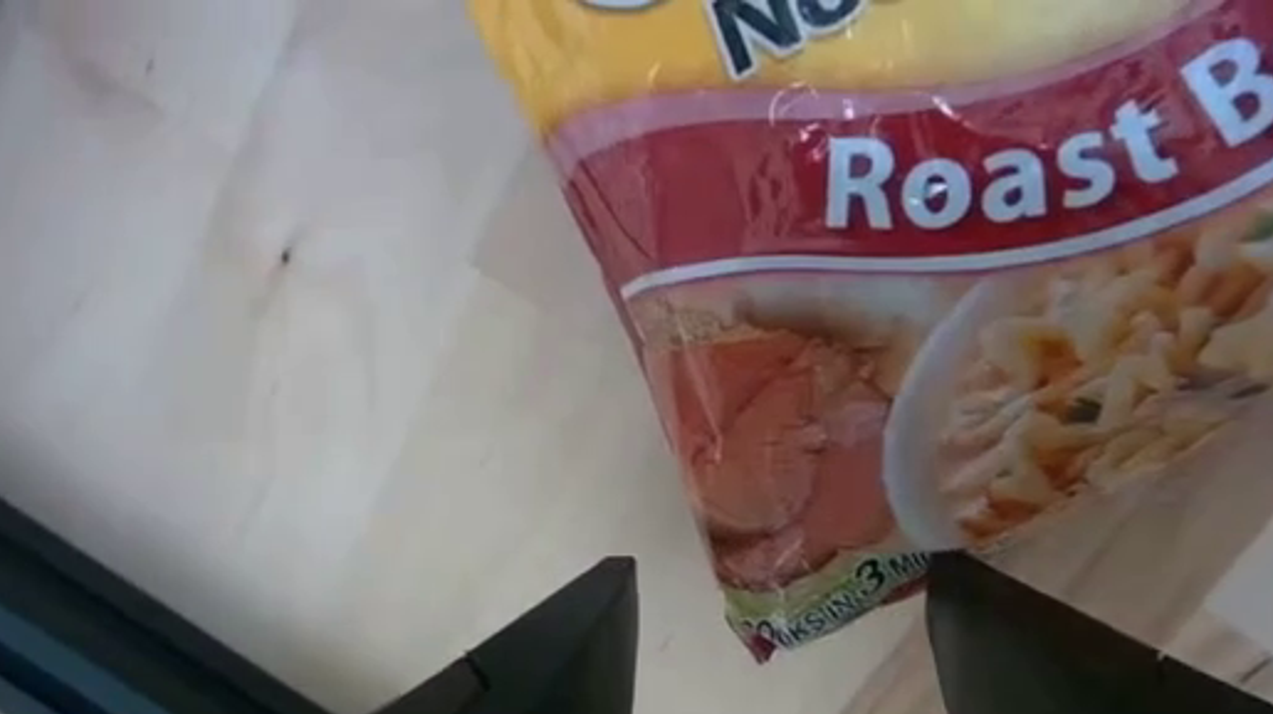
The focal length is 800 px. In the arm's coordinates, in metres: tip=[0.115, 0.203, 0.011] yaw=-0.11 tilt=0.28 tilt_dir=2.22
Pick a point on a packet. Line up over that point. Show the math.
Packet: pixel (1012, 273)
Going straight down, the gripper lands at: (795, 591)
Gap right in the picture: about 0.024 m
Gap up in the picture: about 0.041 m
Picture right, in the arm's axes = (cos(yaw), sin(yaw)) = (cos(-0.11), sin(-0.11)) = (0.994, -0.110)
Picture up, in the arm's axes = (-sin(yaw), cos(yaw)) = (0.110, 0.994)
Move = gap right * picture right + gap up * picture up = 0.024 * (0.994, -0.110) + 0.041 * (0.110, 0.994) = (0.028, 0.038) m
Target = tip + move = (0.115, 0.203) + (0.028, 0.038) = (0.143, 0.241) m
Length of the move = sqrt(0.028^2 + 0.038^2) = 0.047 m
Lined up already (within 0.02 m)? 0.047 >= 0.02, so no
